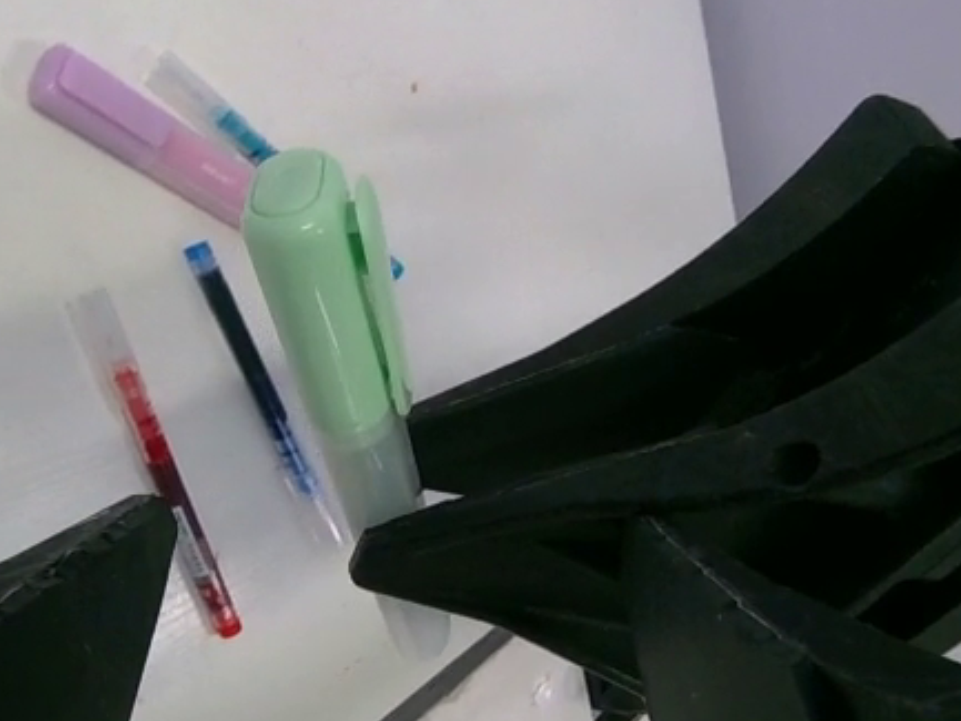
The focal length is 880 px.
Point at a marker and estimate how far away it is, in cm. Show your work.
Location: (94, 311)
Opposite edges: (85, 294), (227, 638)
Size in pixels = sqrt((227 - 85)^2 + (638 - 294)^2) = 372 px
Physical size ≈ 14.0 cm
Depth = focal length * physical size / size in pixels = 880 * 14.0 / 372 = 33.1 cm
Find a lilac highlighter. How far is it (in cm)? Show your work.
Location: (67, 89)
Opposite edges: (126, 163), (160, 108)
Size in pixels = sqrt((160 - 126)^2 + (163 - 108)^2) = 65 px
Physical size ≈ 2.3 cm
Depth = focal length * physical size / size in pixels = 880 * 2.3 / 65 = 31.1 cm
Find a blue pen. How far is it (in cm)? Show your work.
Location: (200, 260)
Opposite edges: (193, 244), (317, 511)
Size in pixels = sqrt((317 - 193)^2 + (511 - 244)^2) = 294 px
Physical size ≈ 12.3 cm
Depth = focal length * physical size / size in pixels = 880 * 12.3 / 294 = 36.8 cm
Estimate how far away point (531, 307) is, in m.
0.500
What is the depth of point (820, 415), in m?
0.133
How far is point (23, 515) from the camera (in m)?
0.287
